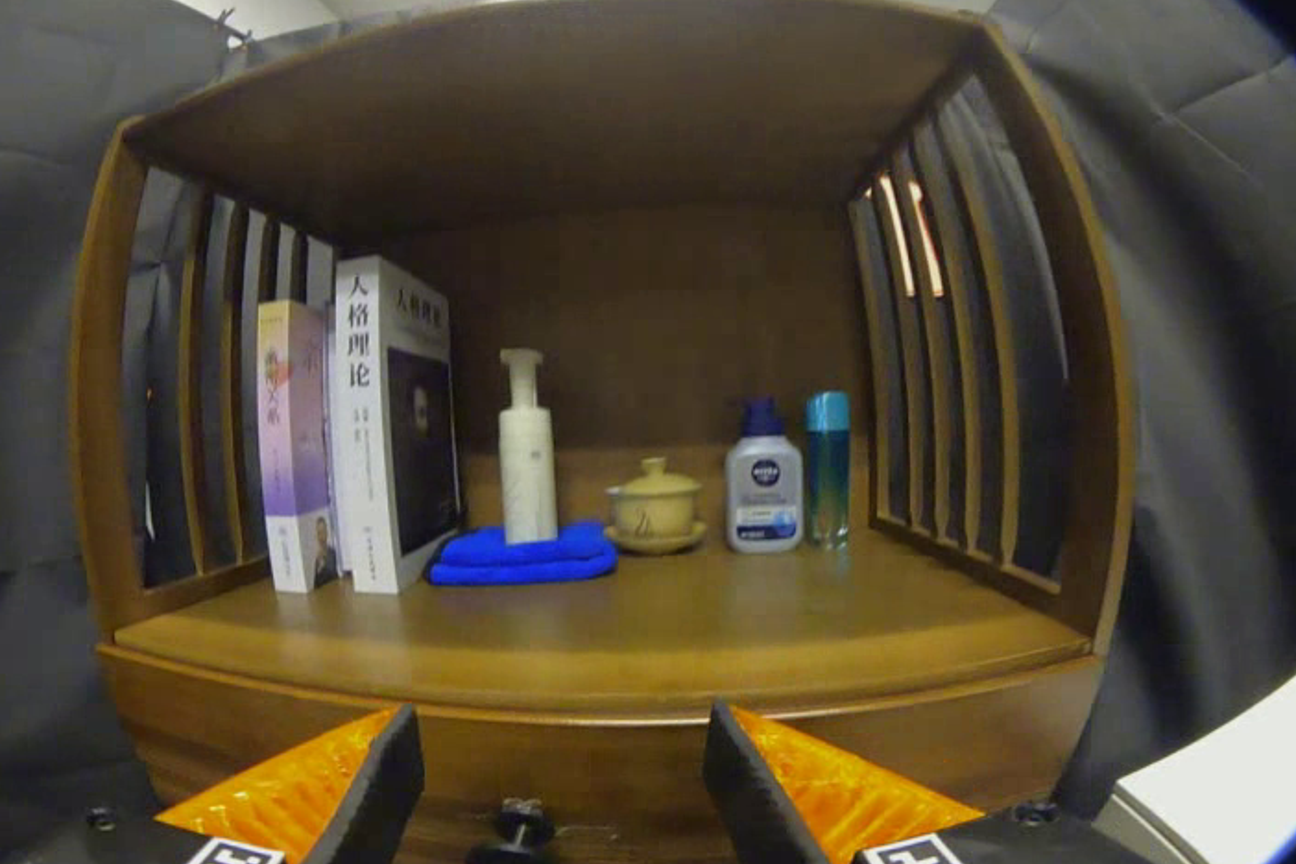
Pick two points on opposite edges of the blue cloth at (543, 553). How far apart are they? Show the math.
Real size ≈ 12.7 cm
Opposite edges: (435, 560), (614, 549)
Size in pixels = √((614 - 435)² + (560 - 549)²) = 179 px
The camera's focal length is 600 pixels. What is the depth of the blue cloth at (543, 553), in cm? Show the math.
Depth = focal length · real size / size in pixels = 600 · 12.7 / 179 = 42.6 cm
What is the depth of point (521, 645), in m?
0.292
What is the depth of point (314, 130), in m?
0.317
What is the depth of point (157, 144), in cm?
27.3
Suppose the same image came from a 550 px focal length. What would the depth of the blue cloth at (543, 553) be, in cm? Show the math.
Depth = focal length · real size / size in pixels = 550 · 12.7 / 179 = 39.0 cm
